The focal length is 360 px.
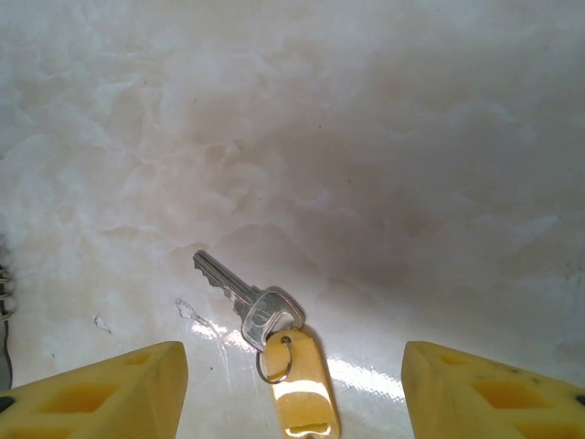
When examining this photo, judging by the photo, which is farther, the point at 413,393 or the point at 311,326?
the point at 311,326

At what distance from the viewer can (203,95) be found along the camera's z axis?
144mm

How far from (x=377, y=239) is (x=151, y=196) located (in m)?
0.098

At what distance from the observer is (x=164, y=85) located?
15.0cm

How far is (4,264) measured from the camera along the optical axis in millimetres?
196

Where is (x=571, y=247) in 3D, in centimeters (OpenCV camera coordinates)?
(8.1, 0.7, 10.4)

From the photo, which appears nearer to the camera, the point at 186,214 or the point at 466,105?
the point at 466,105

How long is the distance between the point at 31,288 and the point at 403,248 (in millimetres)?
191

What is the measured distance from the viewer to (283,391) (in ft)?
0.441

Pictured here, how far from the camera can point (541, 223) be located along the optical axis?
106mm

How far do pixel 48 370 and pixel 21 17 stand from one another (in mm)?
181

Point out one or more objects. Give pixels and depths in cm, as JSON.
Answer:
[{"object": "key", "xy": [245, 294], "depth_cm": 14.3}, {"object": "yellow tag", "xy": [303, 389], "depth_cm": 13.2}]

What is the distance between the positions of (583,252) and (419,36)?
0.082 m

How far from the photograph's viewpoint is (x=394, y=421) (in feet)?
0.410

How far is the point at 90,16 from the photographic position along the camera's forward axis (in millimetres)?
163

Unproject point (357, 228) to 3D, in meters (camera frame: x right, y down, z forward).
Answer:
(0.023, 0.002, 0.125)

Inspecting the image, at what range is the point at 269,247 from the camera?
138 millimetres

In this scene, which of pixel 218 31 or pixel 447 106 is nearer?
pixel 447 106
